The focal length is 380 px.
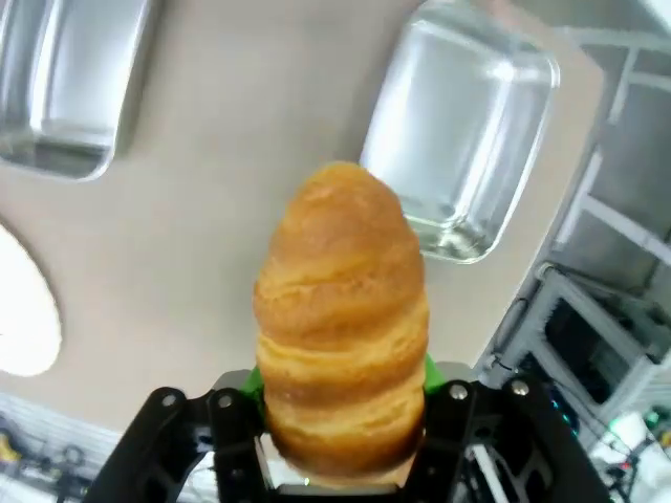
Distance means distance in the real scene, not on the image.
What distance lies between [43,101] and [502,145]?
1.296 feet

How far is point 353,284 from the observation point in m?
0.09

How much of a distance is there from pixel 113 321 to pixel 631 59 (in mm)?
1762

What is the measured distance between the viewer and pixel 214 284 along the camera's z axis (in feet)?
1.10

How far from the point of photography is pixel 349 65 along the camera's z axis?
261mm

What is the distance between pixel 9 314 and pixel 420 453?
466 mm

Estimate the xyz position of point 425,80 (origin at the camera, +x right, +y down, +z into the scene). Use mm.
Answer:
(70, -142, 271)

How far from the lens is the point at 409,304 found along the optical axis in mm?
94

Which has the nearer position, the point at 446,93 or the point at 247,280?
the point at 446,93

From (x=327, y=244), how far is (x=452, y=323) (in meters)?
0.33

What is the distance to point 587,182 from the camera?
1.27m

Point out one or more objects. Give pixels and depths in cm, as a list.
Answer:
- bread [343, 315]: 8.7 cm

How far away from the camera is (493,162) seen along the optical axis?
298mm

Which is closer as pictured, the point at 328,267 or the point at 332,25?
the point at 328,267

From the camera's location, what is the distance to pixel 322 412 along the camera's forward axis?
9.2cm

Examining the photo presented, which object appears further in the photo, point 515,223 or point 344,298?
point 515,223

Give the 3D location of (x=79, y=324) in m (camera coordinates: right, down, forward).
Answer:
(-0.278, 0.071, 0.340)

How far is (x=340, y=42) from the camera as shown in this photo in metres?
0.25
